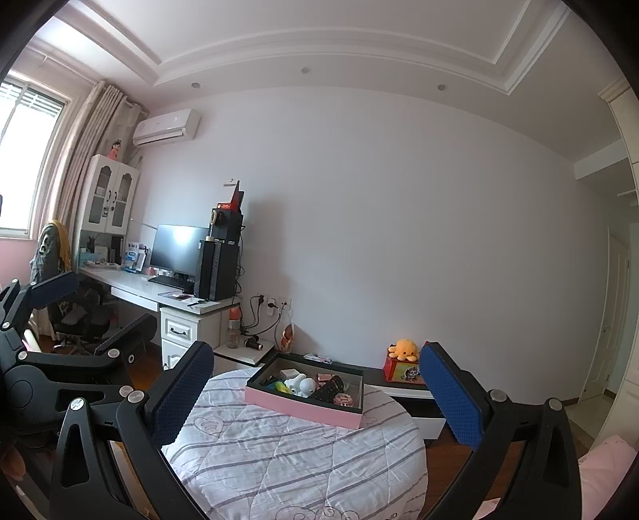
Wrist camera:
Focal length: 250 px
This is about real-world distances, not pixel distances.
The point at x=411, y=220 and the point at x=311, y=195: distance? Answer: Somewhere around 73 centimeters.
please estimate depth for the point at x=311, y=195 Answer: It's roughly 168 centimeters from the lens.
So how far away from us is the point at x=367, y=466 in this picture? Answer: Its depth is about 35 centimeters.
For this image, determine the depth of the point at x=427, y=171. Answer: I'd estimate 158 centimeters.
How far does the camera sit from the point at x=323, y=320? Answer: 167 centimeters, roughly.
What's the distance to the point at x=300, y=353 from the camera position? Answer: Looks like 169 centimeters.
